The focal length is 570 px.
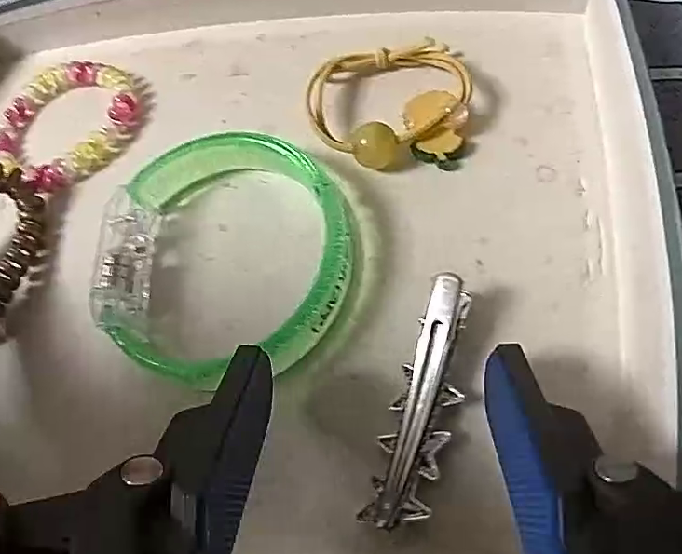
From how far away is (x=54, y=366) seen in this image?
0.528ft

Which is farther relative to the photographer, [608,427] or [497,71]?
[497,71]

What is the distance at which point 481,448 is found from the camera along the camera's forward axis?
12.8 cm

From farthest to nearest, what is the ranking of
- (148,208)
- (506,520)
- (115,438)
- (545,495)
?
(148,208) → (115,438) → (506,520) → (545,495)

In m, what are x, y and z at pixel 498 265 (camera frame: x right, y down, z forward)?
(0.041, -0.003, 0.146)

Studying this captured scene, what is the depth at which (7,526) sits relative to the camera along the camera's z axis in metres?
0.068

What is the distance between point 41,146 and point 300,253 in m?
0.127

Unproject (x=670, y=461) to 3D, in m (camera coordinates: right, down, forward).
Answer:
(0.063, 0.038, 0.094)

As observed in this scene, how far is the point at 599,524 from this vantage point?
0.228ft

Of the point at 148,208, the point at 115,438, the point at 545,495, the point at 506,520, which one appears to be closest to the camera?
the point at 545,495

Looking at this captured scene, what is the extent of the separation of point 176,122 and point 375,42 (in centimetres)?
7.6

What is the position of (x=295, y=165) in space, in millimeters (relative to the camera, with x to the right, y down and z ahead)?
(-13, -32, 161)

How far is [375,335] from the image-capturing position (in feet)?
0.476

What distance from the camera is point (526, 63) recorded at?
6.79 inches

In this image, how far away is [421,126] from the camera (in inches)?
6.18

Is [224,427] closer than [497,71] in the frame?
Yes

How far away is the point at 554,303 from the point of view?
13.9 centimetres

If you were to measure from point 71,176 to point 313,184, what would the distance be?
96 millimetres

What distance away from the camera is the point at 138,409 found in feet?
0.491

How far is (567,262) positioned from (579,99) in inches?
2.27

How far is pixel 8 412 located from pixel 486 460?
0.143 meters

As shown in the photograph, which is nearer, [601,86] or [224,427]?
[224,427]
